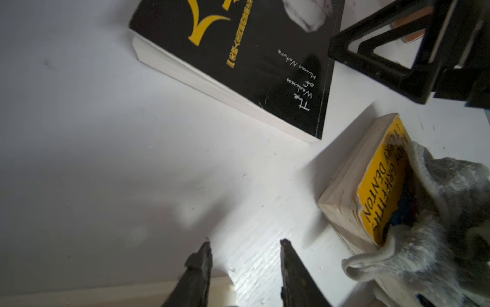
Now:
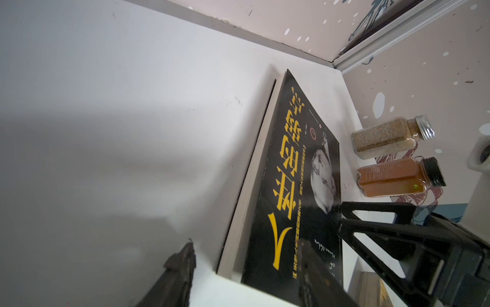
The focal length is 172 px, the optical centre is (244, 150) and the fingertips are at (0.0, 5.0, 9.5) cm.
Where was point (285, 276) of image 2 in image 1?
[213, 58]
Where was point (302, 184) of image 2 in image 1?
out of view
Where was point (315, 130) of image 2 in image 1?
out of view
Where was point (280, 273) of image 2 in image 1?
[202, 50]
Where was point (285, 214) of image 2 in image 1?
[217, 1]
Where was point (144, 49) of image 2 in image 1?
out of view
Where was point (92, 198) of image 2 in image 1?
out of view
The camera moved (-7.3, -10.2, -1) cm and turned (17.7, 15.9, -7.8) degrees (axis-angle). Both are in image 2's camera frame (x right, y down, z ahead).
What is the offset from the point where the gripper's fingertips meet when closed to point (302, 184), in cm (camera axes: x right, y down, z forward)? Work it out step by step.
Match in image 1: out of view, so can't triangulate
Depth ~ 17.4 cm
Right of the camera ~ 5.9 cm
Down from the camera ~ 3.2 cm
Offset = (right, down, depth) - fingertips = (5.9, 3.2, 17.4) - (0.0, 5.0, 9.5) = (5.9, -1.8, 7.9) cm
Is that point where the fingertips would close? no
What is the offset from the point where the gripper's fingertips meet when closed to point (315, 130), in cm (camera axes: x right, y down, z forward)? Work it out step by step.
Match in image 1: out of view, so can't triangulate
Depth ~ 23.5 cm
Right of the camera ~ 9.8 cm
Down from the camera ~ -2.6 cm
Offset = (right, down, depth) - fingertips = (9.8, -2.6, 23.5) - (0.0, 5.0, 9.5) = (9.8, -7.6, 14.0) cm
Is that point where the fingertips would close? no
